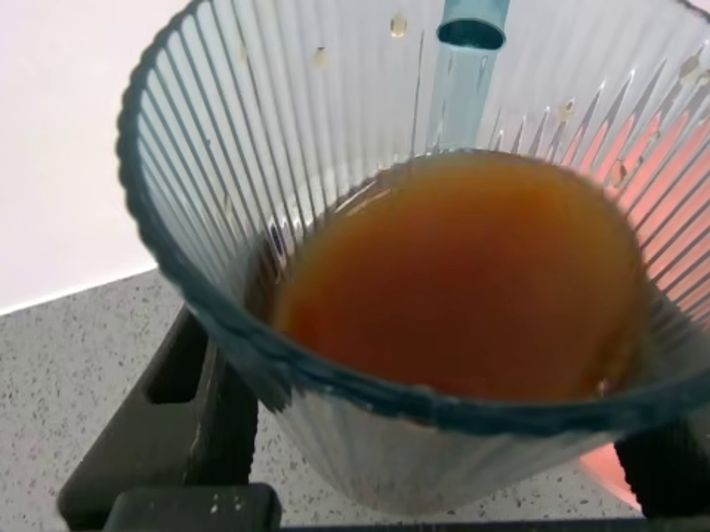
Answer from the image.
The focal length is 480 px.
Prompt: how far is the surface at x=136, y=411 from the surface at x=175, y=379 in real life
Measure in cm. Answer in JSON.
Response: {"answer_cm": 0.8}

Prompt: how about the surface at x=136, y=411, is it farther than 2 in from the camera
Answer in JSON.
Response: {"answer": true}

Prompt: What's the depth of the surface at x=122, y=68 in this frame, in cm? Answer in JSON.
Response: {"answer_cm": 23.5}

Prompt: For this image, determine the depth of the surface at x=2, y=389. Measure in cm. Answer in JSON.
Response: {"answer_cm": 35.2}

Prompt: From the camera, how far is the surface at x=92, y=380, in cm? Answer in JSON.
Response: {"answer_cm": 33.0}

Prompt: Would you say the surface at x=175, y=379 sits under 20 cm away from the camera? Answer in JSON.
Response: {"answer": true}

